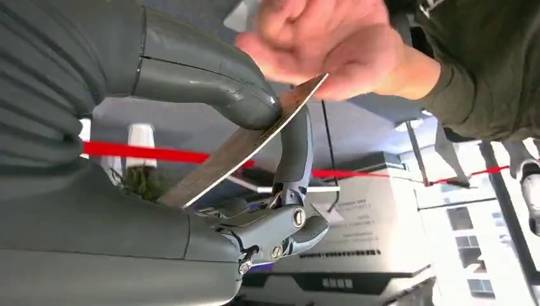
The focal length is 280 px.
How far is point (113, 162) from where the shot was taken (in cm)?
291.9
